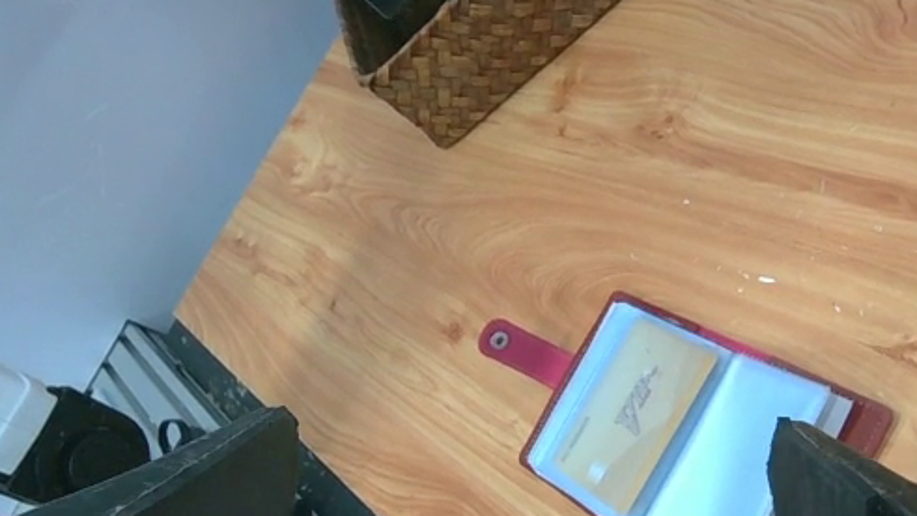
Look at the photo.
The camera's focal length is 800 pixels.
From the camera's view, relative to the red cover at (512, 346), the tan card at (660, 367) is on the right.
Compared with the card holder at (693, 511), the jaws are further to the left in the image.
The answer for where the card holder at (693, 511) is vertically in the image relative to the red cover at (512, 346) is down.
